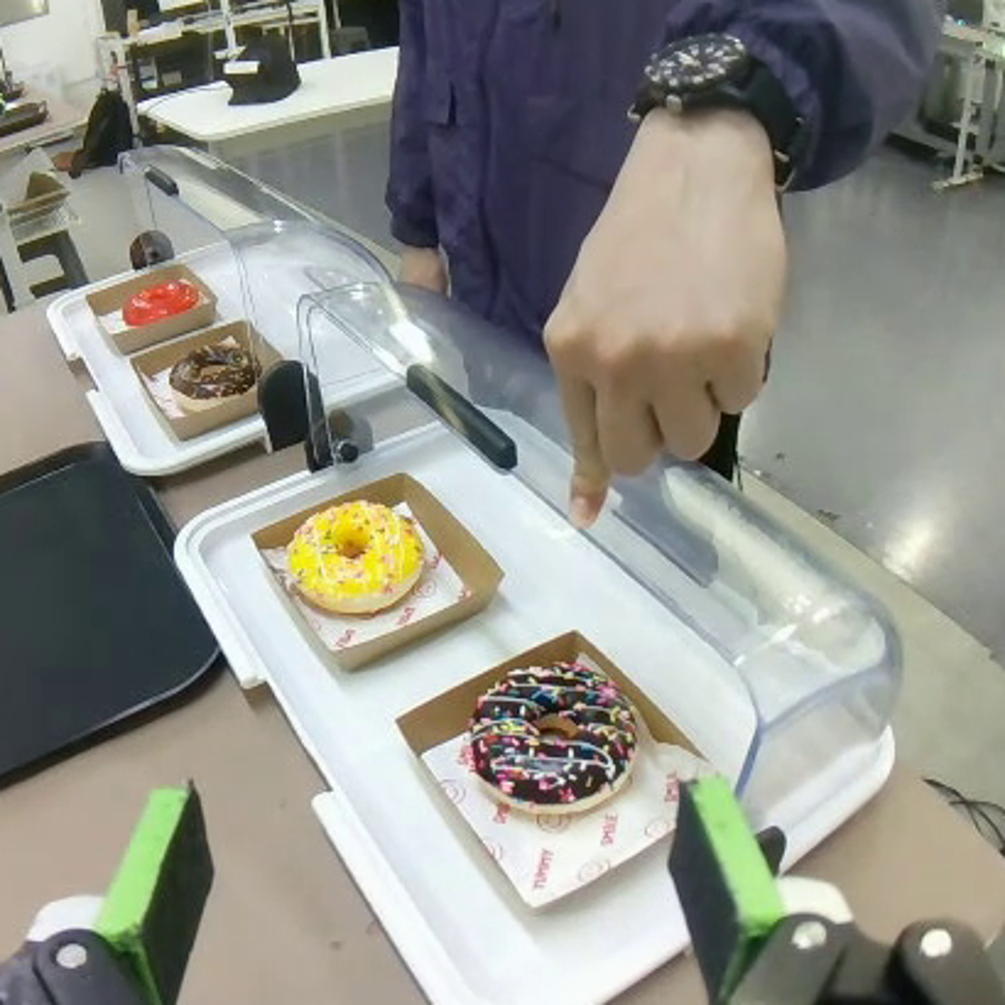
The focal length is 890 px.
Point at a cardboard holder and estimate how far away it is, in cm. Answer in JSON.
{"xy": [466, 557], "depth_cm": 58.0}
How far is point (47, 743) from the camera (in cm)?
54.0
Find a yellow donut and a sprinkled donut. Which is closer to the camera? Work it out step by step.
Yellow donut: pixel (359, 552), depth ~ 59.6 cm
Sprinkled donut: pixel (555, 731), depth ~ 46.5 cm
Depths: 46.5 < 59.6
Answer: sprinkled donut
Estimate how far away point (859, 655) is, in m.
0.347
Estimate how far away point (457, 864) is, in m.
0.438
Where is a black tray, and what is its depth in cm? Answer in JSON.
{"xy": [37, 621], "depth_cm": 63.3}
